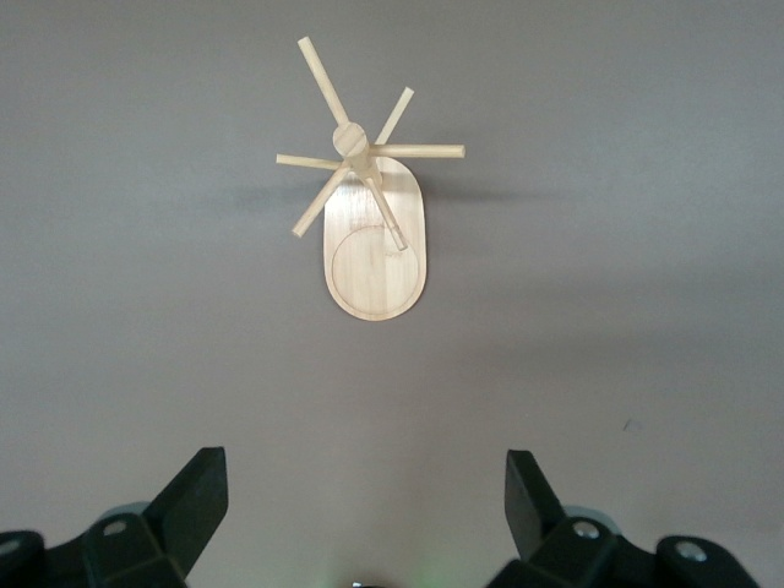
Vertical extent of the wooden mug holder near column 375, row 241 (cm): 28.9
